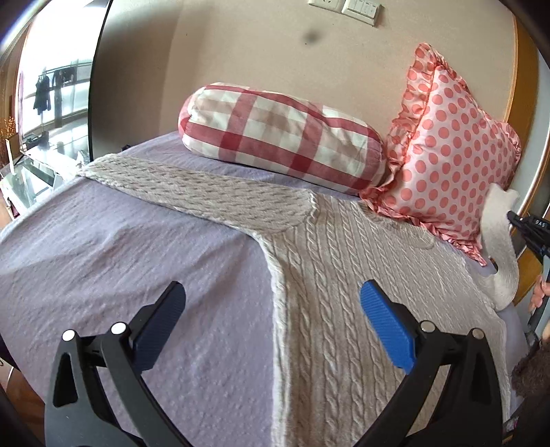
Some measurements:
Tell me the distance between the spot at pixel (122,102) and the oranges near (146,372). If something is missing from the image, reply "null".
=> null
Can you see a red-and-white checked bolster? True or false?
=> True
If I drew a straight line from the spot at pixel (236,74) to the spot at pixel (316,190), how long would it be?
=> Somewhere around 38.4 centimeters.
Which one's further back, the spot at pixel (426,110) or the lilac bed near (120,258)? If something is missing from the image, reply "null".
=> That would be the spot at pixel (426,110).
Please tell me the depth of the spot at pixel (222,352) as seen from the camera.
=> Roughly 13.9 centimeters from the viewpoint.
